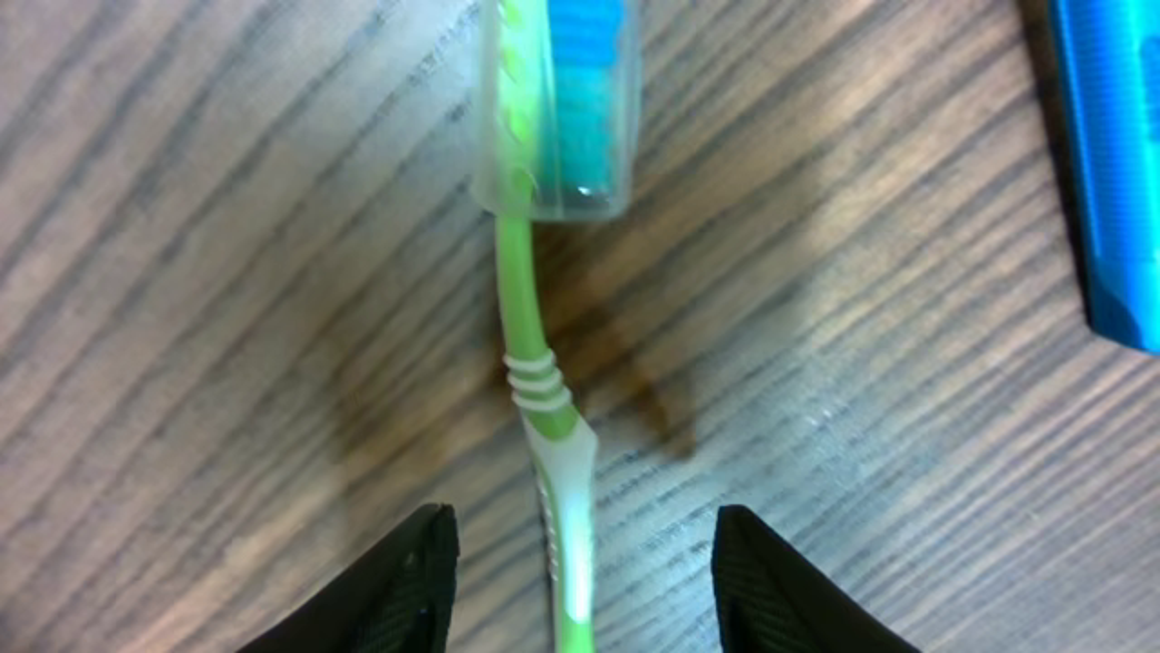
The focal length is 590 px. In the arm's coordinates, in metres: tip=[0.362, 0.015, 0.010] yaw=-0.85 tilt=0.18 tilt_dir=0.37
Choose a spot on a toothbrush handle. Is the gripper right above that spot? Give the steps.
Toothbrush handle: at (541, 370)
Where the gripper would land: (568, 489)
Gap right in the picture ≈ -0.006 m
Gap up in the picture ≈ 0.024 m
Picture right, in the arm's axes = (cos(yaw), sin(yaw)) = (cos(-0.85), sin(-0.85)) = (0.660, -0.751)
Picture up, in the arm's axes = (-sin(yaw), cos(yaw)) = (0.751, 0.660)
Move = gap right × picture right + gap up × picture up = -0.006 × (0.660, -0.751) + 0.024 × (0.751, 0.660) = (0.014, 0.020) m
New position = tip + move = (0.362, 0.015) + (0.014, 0.020) = (0.376, 0.035) m
Distance to move = √(0.014² + 0.020²) = 0.024 m
Lined up (within 0.02 m)? 0.024 ≥ 0.02, so no
